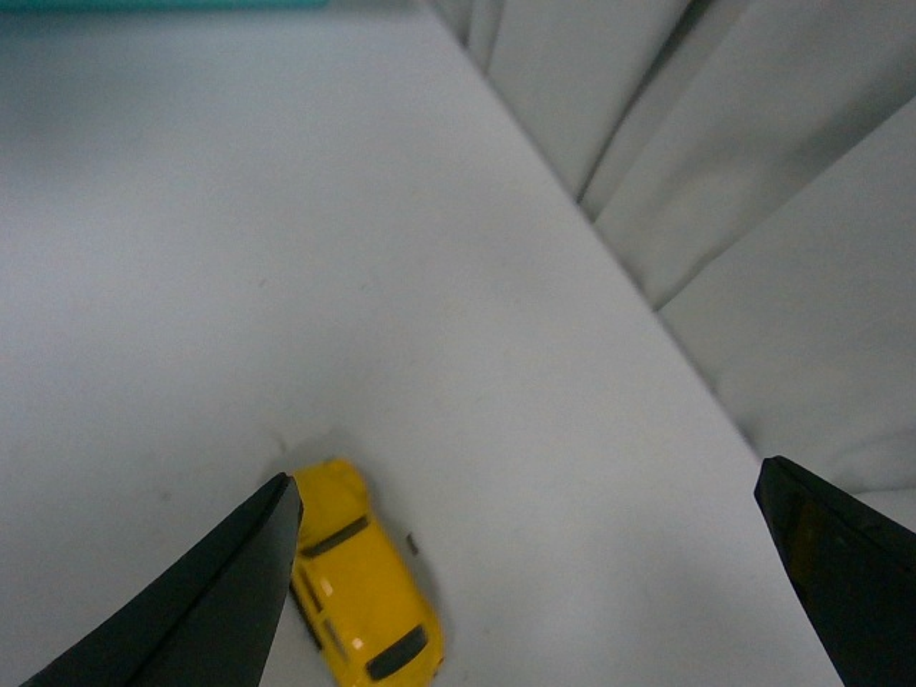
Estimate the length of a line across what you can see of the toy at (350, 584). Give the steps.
Real size: about 4.4 cm
Edges: (302, 609), (402, 559)
Apparent size = sqrt((402 - 302)^2 + (609 - 559)^2) = 112 px
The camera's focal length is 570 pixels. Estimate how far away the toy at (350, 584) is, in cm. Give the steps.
Depth = focal length * real size / apparent size = 570 * 4.4 / 112 = 22.4 cm
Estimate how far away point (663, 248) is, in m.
0.365
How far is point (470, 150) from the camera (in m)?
0.436
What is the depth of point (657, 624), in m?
0.293
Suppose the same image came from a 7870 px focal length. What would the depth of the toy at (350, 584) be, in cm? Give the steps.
Depth = focal length * real size / apparent size = 7870 * 4.4 / 112 = 309.2 cm
